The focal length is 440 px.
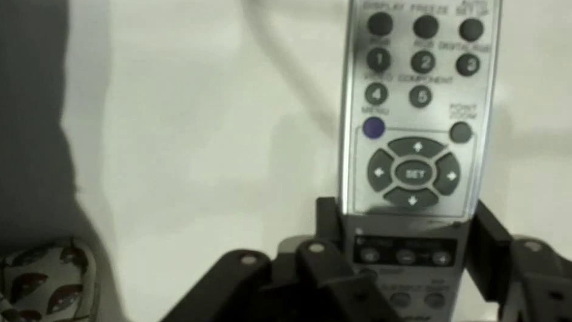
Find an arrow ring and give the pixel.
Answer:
(416, 147)

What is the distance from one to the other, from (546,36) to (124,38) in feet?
0.692

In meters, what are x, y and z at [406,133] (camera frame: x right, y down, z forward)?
(0.039, -0.009, 0.140)

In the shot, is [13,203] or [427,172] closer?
[427,172]

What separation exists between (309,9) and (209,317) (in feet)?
0.556

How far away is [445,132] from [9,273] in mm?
213

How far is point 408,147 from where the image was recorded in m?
0.141

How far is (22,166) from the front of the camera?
0.785 feet

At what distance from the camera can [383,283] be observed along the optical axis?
150 mm

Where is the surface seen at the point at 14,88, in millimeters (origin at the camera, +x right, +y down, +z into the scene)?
(-136, -36, 234)

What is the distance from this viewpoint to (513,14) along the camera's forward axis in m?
0.218

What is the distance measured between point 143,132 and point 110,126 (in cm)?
1.7

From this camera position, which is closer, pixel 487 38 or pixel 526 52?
pixel 487 38

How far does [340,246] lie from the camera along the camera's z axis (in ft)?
0.489

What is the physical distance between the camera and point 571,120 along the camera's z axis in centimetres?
22.2

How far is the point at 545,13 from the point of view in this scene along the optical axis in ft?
0.710

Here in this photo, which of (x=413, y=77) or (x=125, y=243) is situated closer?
(x=413, y=77)

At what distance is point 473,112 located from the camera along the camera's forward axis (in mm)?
138
